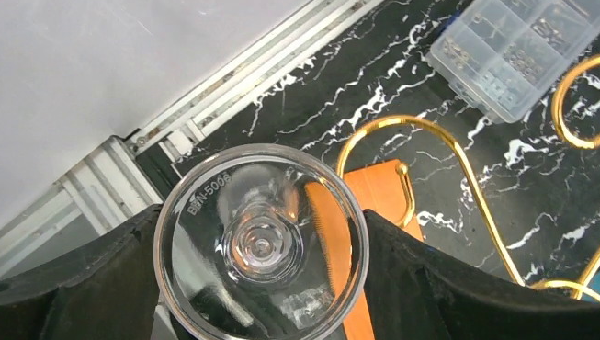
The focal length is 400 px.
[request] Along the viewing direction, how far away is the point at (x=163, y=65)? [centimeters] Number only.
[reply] 41.9
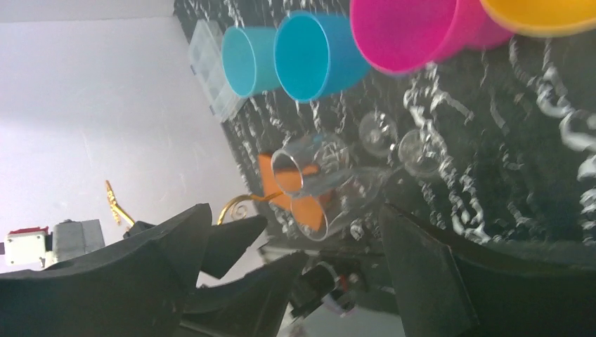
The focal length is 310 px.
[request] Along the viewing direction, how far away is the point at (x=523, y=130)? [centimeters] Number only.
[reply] 31.5
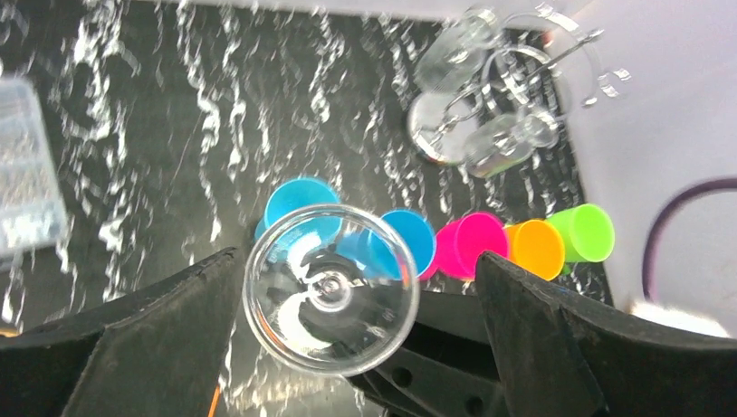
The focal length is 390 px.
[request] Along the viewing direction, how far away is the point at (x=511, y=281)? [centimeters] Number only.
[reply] 11.4
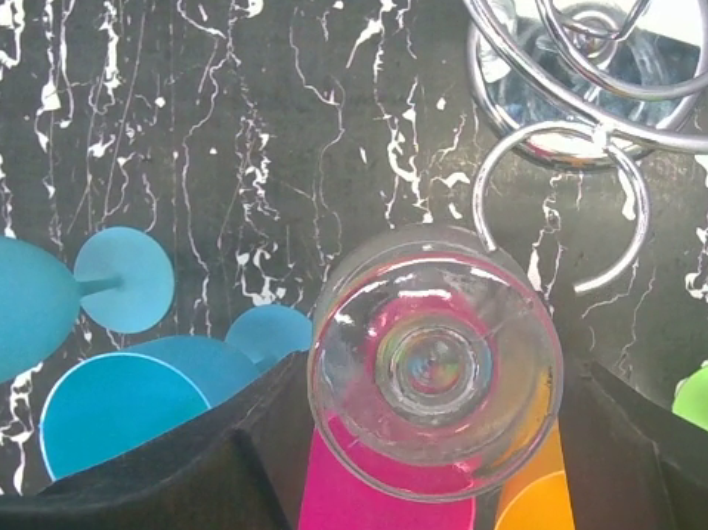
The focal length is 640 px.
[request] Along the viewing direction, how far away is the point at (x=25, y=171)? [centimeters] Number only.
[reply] 48.3
